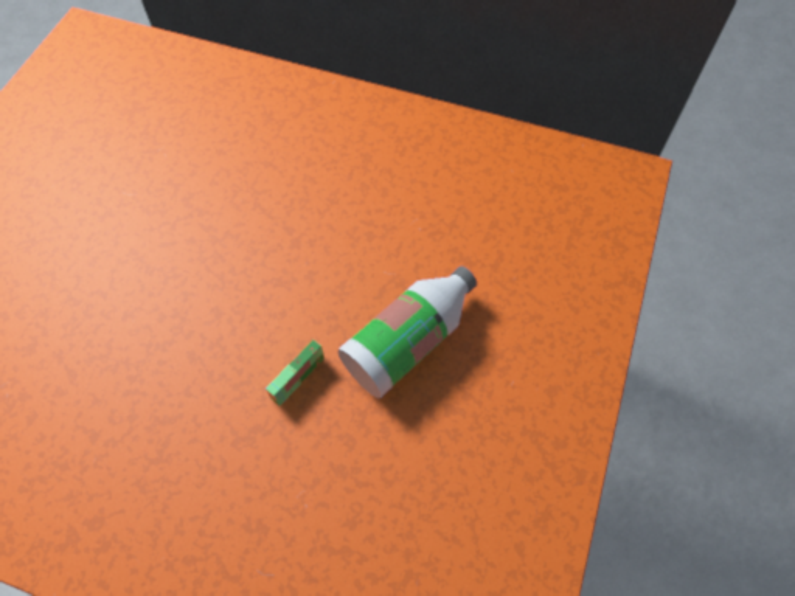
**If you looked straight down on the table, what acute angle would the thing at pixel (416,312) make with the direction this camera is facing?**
~47 deg.

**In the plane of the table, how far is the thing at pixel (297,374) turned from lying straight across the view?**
~51 deg.

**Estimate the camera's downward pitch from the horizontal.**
~62 deg.

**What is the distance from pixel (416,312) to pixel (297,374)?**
~5.7 inches.

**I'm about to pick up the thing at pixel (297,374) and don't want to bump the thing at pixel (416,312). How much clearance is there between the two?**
~0.8 inches.

